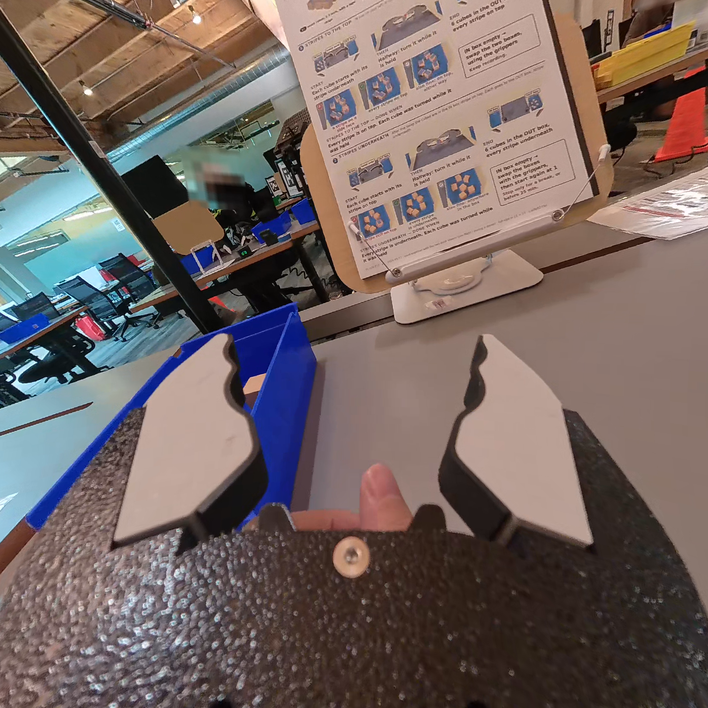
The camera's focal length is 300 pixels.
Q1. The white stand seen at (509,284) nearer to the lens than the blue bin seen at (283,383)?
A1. no

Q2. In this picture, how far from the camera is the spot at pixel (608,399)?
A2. 10.1 inches

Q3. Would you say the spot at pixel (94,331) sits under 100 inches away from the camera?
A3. no

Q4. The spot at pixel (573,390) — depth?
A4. 10.8 inches

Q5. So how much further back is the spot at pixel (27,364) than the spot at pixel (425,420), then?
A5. 103.5 inches

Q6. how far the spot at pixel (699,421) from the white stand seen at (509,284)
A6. 10.9 inches

